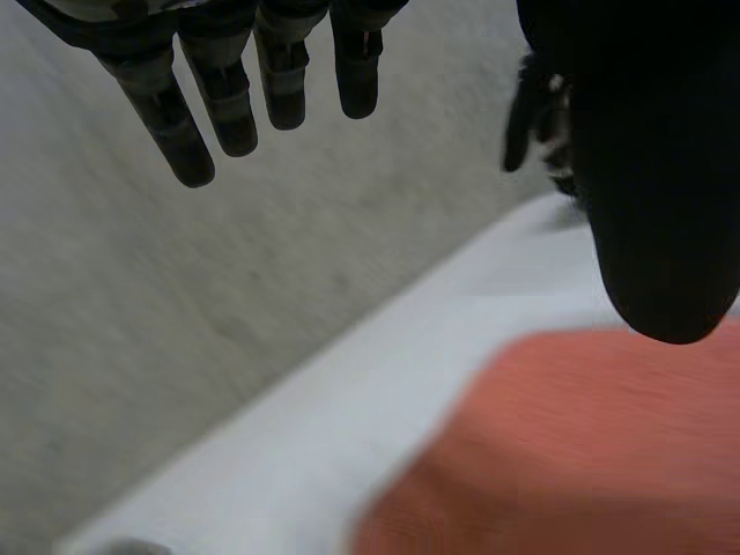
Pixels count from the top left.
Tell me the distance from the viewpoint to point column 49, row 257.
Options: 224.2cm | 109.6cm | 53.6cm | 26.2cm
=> 53.6cm
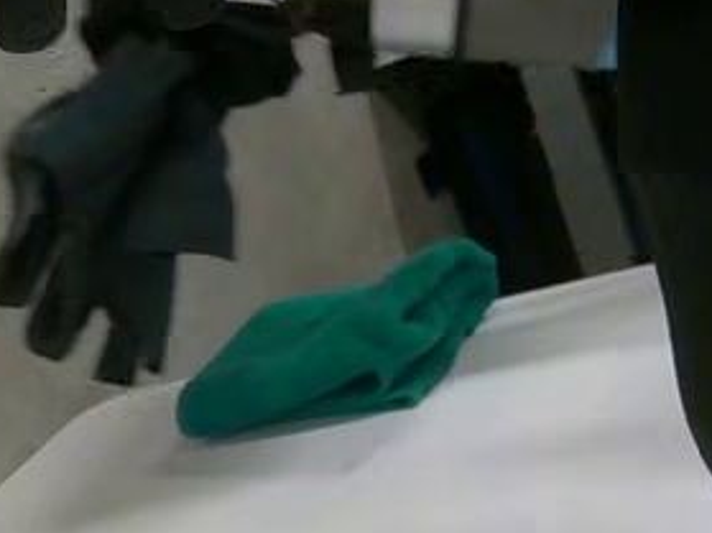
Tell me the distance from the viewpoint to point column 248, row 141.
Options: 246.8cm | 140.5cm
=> 140.5cm
